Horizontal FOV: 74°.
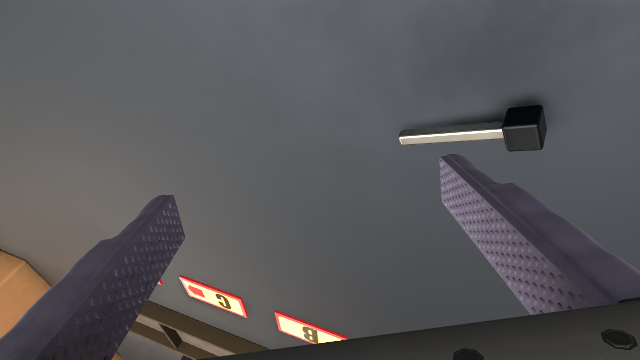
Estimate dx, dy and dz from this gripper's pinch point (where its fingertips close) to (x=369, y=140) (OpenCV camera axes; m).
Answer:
(0.039, -0.035, 0.077)

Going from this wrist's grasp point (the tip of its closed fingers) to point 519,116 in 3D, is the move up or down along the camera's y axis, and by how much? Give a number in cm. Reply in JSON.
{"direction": "up", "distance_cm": 4.2}

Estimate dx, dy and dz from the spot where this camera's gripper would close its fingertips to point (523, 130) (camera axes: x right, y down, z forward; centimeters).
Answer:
(10.9, -3.4, 0.7)

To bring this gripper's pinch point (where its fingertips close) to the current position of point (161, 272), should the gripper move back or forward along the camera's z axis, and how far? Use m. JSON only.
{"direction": "back", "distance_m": 0.031}

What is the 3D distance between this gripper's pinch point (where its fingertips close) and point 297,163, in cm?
12.5

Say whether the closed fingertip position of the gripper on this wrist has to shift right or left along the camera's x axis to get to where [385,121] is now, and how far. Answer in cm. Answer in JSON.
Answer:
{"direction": "right", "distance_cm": 4.7}

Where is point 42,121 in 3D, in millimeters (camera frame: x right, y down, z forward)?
(-288, -61, 440)

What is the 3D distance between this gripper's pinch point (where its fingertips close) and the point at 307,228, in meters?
0.185

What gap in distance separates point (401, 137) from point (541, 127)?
78mm

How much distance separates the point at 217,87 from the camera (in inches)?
12.01

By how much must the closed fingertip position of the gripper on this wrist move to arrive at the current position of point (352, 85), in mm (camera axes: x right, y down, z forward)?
(25, -67, 51)

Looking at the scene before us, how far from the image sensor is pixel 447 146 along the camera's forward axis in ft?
0.865

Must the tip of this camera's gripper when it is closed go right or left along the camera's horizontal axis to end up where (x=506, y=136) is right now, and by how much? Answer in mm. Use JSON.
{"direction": "right", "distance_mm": 103}

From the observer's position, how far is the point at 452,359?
0.225 ft

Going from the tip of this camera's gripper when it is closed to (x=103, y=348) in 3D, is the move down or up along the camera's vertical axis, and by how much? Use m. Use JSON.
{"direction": "down", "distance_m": 0.042}

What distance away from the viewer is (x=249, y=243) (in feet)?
1.486

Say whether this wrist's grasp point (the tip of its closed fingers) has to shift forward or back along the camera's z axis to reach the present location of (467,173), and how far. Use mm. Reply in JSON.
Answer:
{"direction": "back", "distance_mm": 33}

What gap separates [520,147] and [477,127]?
25mm

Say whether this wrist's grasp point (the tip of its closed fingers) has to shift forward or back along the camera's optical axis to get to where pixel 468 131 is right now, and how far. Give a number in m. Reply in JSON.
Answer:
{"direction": "forward", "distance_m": 0.029}
